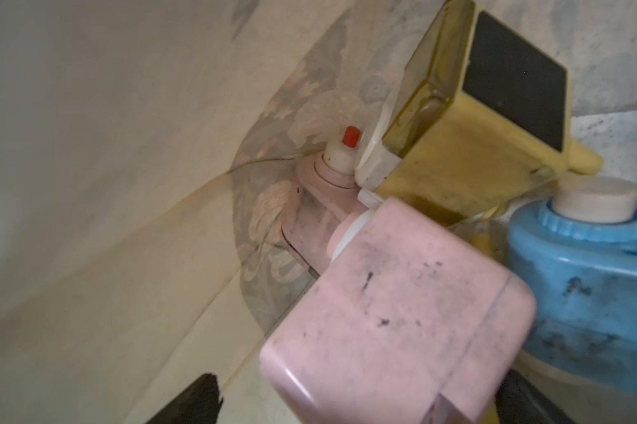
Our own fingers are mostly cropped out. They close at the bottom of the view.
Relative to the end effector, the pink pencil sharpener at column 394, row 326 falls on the right.
